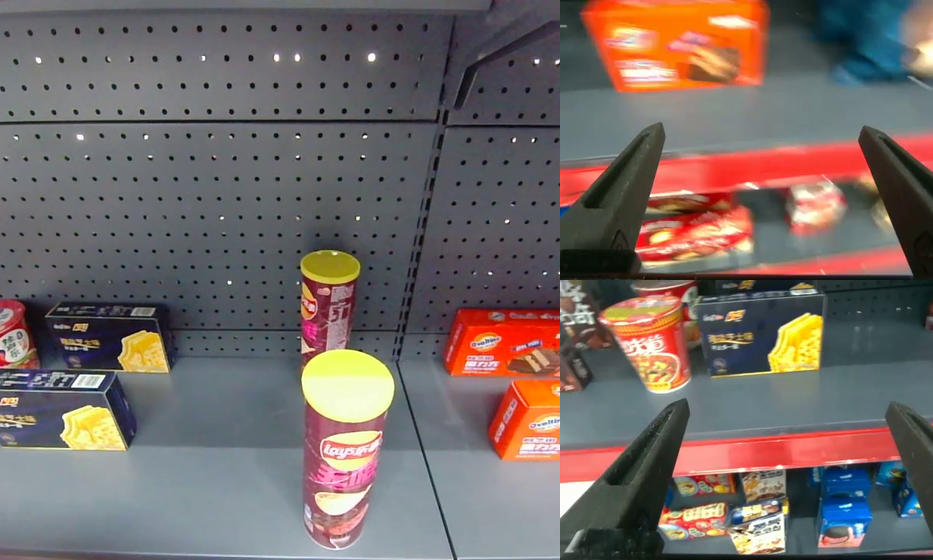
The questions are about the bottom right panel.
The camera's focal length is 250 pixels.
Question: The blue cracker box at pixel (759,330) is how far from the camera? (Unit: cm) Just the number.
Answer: 32.4

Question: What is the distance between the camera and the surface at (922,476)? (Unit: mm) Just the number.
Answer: 88

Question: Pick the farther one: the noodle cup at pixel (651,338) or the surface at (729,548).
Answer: surface at (729,548)

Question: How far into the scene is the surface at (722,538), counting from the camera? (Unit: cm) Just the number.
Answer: 59.8

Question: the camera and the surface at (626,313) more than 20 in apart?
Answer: No

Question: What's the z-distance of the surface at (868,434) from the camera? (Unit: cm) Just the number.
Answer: 26.2

